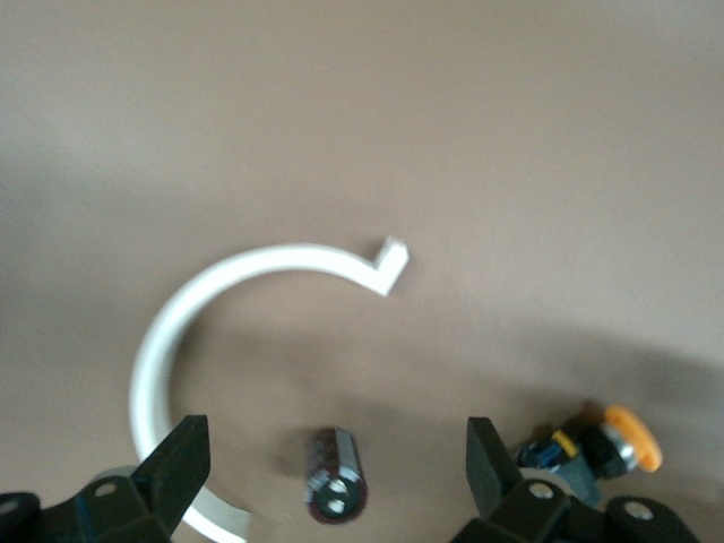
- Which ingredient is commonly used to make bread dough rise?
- Yeast
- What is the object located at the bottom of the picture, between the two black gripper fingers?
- A small, dark cylindrical object
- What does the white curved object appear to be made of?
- The white curved object appears to be made of plastic.
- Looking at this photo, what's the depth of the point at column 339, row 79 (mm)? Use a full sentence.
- The point at column 339, row 79 lies at roughly 232 millimeters from the camera.
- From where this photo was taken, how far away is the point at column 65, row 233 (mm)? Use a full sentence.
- From where the picture was taken, the point at column 65, row 233 is about 221 millimeters away.
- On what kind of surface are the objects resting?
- A plain, beige-grey surface
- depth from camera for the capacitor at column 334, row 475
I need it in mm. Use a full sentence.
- The distance from the camera to the capacitor at column 334, row 475 is 201 millimeters.
